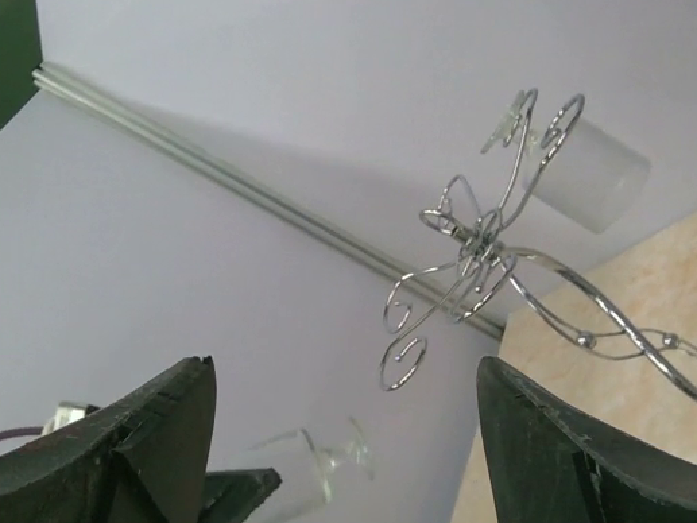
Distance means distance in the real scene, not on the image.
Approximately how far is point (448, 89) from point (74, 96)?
0.64 m

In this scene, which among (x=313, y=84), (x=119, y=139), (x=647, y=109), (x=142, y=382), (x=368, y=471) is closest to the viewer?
(x=647, y=109)

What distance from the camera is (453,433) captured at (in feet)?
3.37

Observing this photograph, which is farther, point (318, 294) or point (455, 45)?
point (318, 294)

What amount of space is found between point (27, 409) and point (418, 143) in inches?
26.21

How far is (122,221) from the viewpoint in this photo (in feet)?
3.17

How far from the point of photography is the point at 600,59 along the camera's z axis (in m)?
0.64

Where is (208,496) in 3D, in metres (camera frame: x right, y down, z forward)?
(-0.104, 0.175, 0.426)

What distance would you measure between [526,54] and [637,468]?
2.191 ft

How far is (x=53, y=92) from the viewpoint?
1.00 m

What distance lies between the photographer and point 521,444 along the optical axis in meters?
0.11

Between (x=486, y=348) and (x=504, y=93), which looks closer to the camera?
(x=504, y=93)

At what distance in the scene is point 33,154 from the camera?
0.96 meters

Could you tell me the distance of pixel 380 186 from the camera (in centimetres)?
93.9

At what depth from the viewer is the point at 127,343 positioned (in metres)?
0.89

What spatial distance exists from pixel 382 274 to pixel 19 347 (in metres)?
0.60

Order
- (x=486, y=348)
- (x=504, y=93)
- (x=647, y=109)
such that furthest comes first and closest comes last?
(x=486, y=348) → (x=504, y=93) → (x=647, y=109)

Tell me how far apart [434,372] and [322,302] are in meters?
0.24

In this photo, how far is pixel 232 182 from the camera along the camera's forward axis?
1042 mm

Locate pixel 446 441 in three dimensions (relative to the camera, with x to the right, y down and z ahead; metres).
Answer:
(0.175, 0.319, 1.016)

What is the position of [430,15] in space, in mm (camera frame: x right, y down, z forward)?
(94, -281, 676)

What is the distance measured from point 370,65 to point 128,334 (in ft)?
1.76

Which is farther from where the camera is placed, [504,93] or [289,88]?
[289,88]
